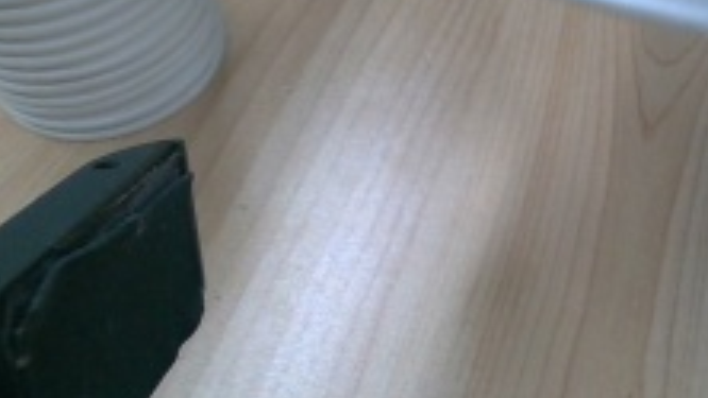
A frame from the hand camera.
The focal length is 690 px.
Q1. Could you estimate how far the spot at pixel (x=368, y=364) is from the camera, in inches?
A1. About 7 in

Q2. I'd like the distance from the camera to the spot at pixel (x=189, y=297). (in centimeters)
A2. About 9 cm

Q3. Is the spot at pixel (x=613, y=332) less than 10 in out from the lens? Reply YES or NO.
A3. YES

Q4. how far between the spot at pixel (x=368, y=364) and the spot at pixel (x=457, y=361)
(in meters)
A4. About 0.02 m

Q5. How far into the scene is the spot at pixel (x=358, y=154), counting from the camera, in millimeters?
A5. About 208 mm

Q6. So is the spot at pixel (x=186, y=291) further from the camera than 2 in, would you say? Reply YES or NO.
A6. YES

